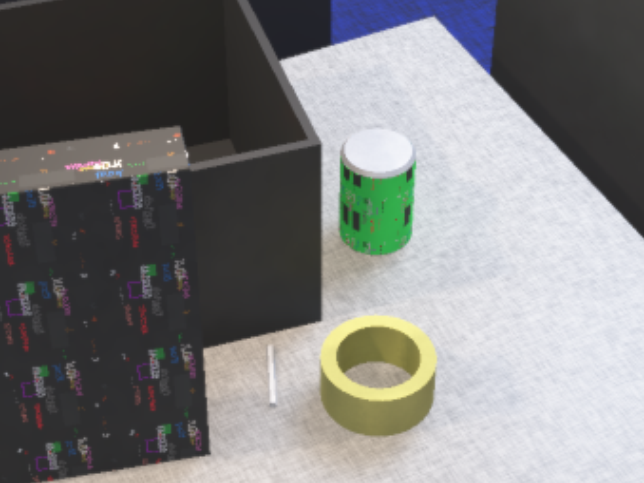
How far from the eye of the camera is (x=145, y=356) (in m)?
1.286

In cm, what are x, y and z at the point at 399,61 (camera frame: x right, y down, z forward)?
(9.0, -20.8, 181.5)

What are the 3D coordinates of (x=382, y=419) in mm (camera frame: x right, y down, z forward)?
(54, 156, 1389)

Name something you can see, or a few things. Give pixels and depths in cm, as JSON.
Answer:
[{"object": "can", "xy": [377, 191], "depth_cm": 151.2}, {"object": "box", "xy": [71, 303], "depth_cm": 122.8}]

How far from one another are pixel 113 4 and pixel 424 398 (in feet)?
1.637

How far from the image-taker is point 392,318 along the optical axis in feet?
4.741

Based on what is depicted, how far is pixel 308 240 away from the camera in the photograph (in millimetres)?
1431

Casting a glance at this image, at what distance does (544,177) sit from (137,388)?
55.9 centimetres

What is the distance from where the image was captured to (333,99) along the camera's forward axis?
1.762 m

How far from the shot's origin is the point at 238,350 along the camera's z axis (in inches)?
58.28

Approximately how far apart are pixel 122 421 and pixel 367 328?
0.247 meters

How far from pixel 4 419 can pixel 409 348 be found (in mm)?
373

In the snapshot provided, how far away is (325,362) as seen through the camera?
4.609ft

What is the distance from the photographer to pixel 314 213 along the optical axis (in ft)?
4.631

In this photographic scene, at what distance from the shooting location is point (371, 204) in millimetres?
1525
